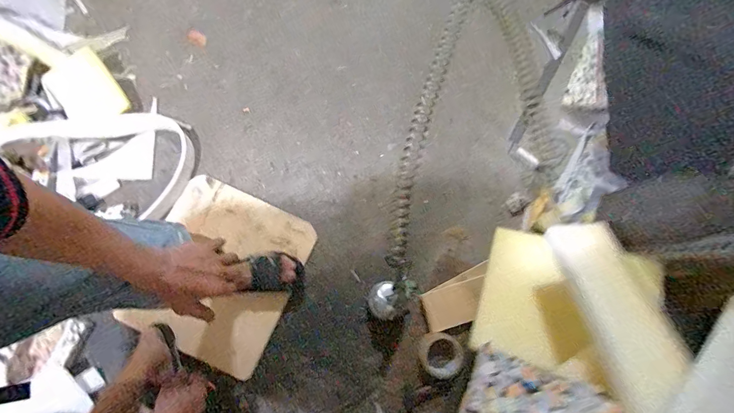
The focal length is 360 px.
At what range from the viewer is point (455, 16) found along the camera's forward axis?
125.2 cm

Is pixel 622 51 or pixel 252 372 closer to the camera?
pixel 252 372

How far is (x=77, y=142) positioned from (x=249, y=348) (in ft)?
2.582

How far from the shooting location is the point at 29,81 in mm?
1077

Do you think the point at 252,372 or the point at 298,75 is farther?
the point at 298,75

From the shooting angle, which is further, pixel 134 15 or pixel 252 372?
pixel 134 15

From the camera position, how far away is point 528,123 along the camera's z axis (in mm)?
1191

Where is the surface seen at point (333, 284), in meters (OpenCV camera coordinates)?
(-0.099, 0.230, 1.068)

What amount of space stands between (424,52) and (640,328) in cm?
100.4

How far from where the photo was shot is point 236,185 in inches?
44.05

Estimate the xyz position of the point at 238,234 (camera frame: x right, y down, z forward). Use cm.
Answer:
(-38.6, 8.4, 109.1)

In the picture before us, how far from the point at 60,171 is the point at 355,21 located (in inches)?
40.87

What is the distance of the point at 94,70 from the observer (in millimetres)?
1140

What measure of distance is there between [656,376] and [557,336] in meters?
0.149

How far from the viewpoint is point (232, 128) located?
116.9cm

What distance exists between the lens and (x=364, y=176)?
1138 millimetres

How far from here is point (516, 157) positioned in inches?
45.96

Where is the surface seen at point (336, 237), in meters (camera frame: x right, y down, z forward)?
(-0.095, 0.093, 1.105)

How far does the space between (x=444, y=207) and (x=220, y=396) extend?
33.00 inches

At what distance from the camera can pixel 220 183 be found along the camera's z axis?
1116 mm

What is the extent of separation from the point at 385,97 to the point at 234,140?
19.93 inches
